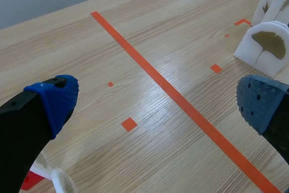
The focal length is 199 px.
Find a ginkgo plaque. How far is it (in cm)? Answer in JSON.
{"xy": [269, 44], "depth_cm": 37.0}
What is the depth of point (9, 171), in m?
0.068
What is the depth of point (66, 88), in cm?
9.6
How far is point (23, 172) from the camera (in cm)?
7.6
